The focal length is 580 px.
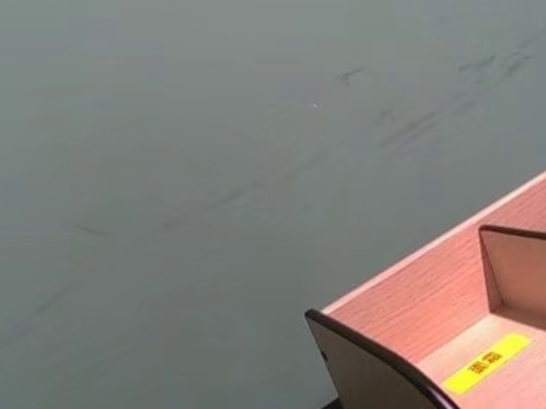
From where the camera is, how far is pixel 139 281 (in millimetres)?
382

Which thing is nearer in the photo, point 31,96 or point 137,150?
point 31,96

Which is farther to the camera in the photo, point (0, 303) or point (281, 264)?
point (281, 264)

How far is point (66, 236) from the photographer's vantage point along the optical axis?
0.359 metres

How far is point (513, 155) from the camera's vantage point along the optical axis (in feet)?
1.535

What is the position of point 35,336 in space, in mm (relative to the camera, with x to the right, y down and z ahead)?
(-153, 85, 365)

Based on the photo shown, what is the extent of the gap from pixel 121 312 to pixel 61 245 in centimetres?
6.1

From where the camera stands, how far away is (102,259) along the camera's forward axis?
37.0 centimetres

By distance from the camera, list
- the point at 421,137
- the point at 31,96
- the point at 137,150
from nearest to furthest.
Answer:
the point at 31,96 < the point at 137,150 < the point at 421,137

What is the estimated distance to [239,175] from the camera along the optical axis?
1.280 feet

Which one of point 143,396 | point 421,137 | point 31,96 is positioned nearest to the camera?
point 31,96

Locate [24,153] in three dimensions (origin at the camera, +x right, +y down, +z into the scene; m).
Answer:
(-0.150, -0.031, 0.340)

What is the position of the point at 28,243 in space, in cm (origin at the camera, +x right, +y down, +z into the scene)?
(-15.2, 2.4, 35.2)

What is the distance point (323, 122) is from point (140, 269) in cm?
16.1

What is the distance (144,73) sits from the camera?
35.5 cm

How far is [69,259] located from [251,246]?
0.122 m

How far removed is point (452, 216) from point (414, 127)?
0.081 m

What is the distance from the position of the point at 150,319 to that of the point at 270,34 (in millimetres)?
208

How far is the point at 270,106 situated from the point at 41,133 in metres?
0.147

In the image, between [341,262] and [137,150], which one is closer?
[137,150]

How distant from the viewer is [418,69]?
1.382 feet

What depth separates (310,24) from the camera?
15.17 inches

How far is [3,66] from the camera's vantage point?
32.6 centimetres
